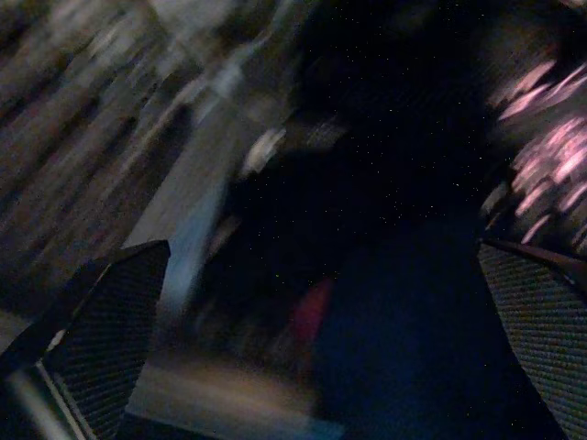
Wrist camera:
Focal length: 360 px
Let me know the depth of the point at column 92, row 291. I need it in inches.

Around 2.9 in.

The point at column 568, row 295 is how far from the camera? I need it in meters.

Around 0.069 m.

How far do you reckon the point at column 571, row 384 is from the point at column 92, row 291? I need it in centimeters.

It's about 10.0 cm.

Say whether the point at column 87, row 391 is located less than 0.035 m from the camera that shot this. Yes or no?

no

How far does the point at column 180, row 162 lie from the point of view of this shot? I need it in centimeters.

The point at column 180, row 162 sits about 35.1 cm away.

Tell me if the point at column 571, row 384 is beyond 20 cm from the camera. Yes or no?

no

